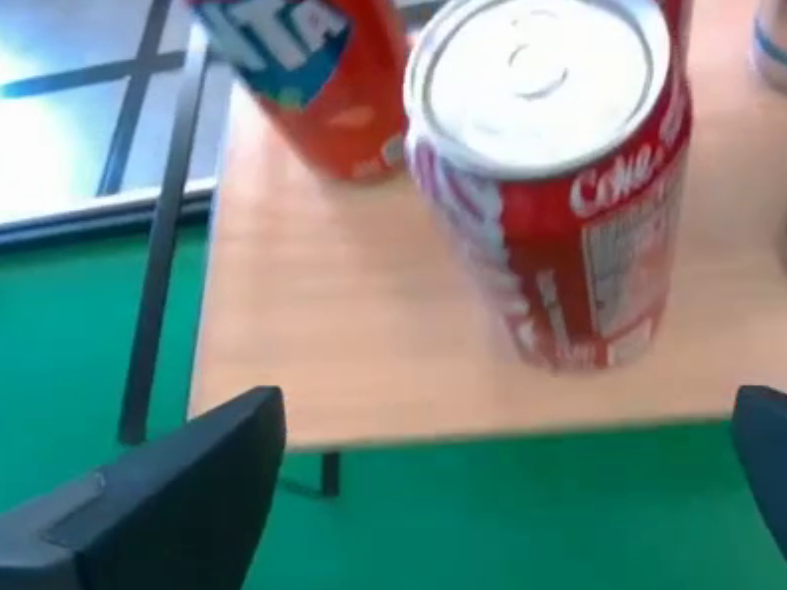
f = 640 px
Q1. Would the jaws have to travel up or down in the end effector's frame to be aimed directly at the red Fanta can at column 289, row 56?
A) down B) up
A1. B)

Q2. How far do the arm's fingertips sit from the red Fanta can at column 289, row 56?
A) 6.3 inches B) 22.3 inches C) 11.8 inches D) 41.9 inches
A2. A)

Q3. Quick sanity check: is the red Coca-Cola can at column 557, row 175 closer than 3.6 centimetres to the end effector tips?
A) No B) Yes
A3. A)

